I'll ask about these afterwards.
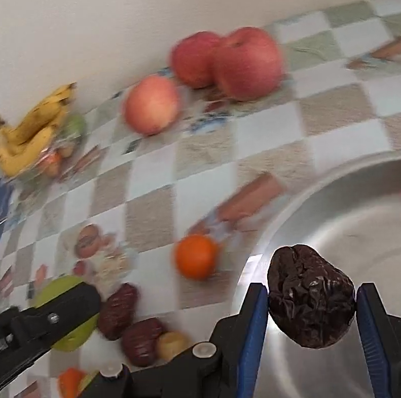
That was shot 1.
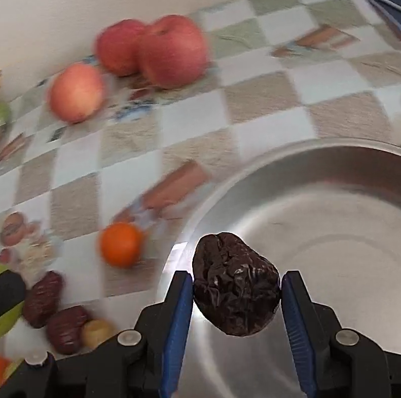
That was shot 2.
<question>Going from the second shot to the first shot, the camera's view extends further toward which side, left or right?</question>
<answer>Left</answer>
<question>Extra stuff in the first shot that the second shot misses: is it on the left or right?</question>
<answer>Left</answer>
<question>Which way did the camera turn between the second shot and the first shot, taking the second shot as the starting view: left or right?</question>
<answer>Left</answer>
